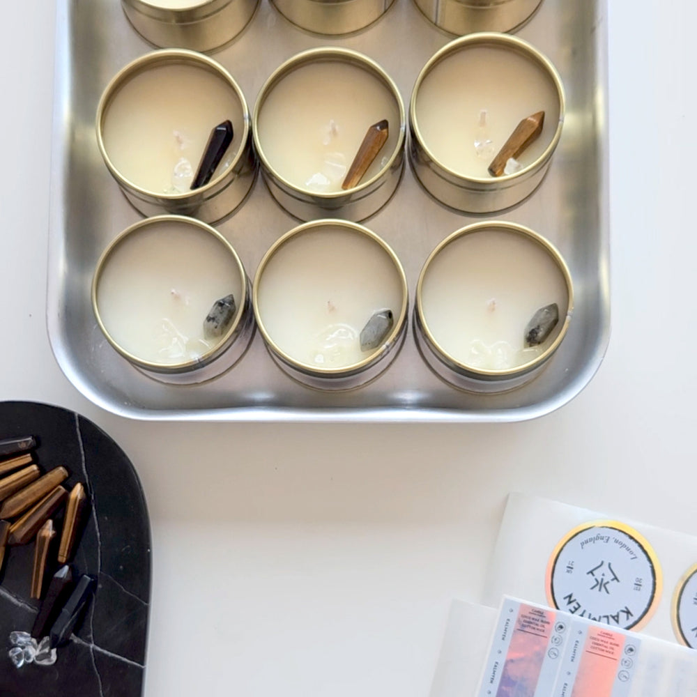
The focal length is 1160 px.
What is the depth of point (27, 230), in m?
0.624
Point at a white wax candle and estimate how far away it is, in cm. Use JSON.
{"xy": [326, 295], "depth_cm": 57.2}
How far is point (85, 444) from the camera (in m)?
0.596
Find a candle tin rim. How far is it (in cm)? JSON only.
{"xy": [221, 339], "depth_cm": 55.4}
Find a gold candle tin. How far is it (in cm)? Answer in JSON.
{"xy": [485, 184], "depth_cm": 55.1}
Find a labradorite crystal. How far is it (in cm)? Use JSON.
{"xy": [219, 316], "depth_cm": 56.1}
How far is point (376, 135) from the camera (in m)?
0.560
